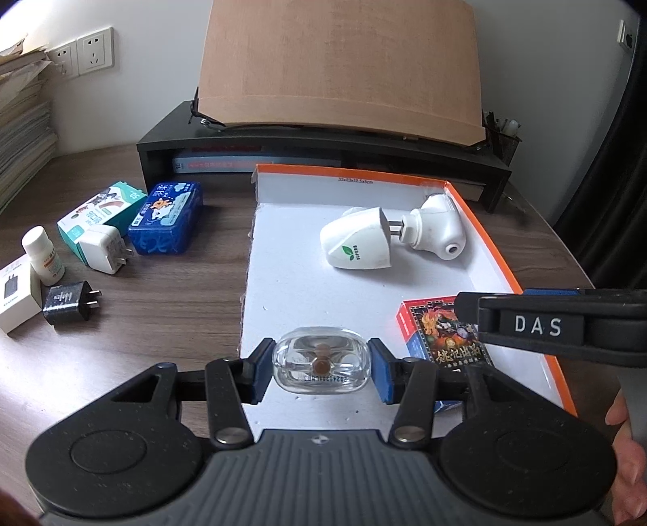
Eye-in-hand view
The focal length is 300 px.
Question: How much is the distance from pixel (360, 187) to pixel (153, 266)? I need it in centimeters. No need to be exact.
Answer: Approx. 24 centimeters

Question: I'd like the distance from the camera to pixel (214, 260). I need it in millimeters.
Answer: Approx. 270 millimeters

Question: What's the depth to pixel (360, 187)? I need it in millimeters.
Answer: Approx. 332 millimeters

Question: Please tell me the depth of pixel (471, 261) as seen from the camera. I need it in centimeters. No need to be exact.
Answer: Approx. 29 centimeters

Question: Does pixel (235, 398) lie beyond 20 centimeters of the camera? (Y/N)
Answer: N

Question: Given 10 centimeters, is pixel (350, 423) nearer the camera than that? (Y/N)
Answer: N

